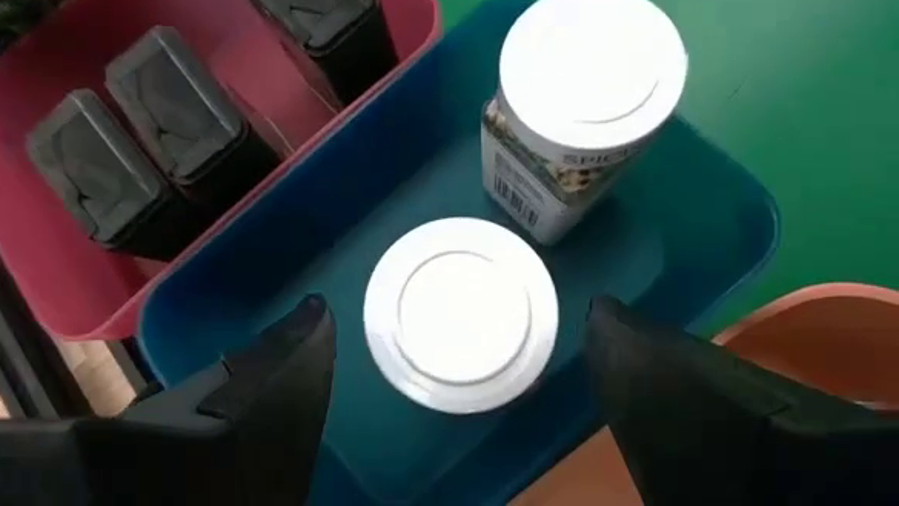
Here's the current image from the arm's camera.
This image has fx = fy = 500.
Operator: The white-topped jar @ (463, 314): how far in front of the fingers, along the direction the hand points? Reply in plain English.
Robot: Along where the gripper points, the separation between its tips and the white-topped jar @ (463, 314) is 0.007 m.
